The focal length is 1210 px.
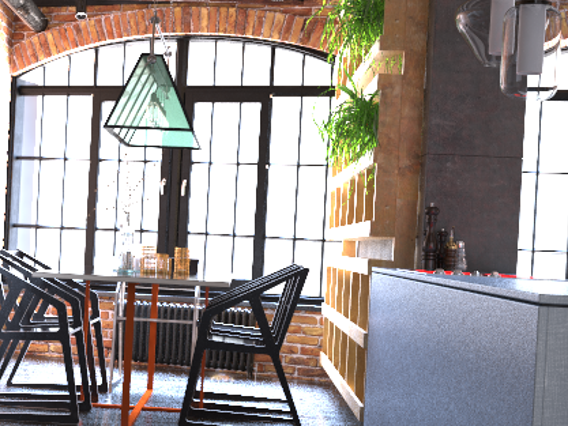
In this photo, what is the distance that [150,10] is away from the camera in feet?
28.9

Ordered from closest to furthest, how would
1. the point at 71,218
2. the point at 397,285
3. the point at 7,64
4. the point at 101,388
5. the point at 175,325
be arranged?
the point at 397,285
the point at 101,388
the point at 175,325
the point at 7,64
the point at 71,218

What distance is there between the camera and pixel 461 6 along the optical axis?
4.85 metres

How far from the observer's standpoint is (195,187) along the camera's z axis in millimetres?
45835

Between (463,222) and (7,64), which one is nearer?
(463,222)

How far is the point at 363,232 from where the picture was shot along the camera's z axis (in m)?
5.73

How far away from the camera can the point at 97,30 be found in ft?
29.3

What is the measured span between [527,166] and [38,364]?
38595 millimetres

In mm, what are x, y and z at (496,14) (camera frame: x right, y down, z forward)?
(799, -753, 4726)

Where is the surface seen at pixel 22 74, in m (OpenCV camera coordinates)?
(-2.01, -1.07, 9.17)

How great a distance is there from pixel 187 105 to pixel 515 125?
12.9 feet

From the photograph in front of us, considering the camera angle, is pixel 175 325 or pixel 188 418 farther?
pixel 175 325

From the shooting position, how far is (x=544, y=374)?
2.33 metres

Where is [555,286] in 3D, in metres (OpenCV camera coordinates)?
(0.68, 0.19, 3.13)

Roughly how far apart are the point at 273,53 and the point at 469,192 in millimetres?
3641

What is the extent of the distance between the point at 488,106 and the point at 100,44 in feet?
14.3

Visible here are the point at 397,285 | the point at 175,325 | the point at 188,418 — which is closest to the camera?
the point at 397,285

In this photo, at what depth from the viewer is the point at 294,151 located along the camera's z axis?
151 ft

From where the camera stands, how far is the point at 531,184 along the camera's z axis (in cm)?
4533

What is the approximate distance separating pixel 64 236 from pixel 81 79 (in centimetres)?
594

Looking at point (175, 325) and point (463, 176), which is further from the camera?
point (175, 325)

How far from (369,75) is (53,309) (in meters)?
3.76

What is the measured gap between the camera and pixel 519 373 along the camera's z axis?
8.05 ft
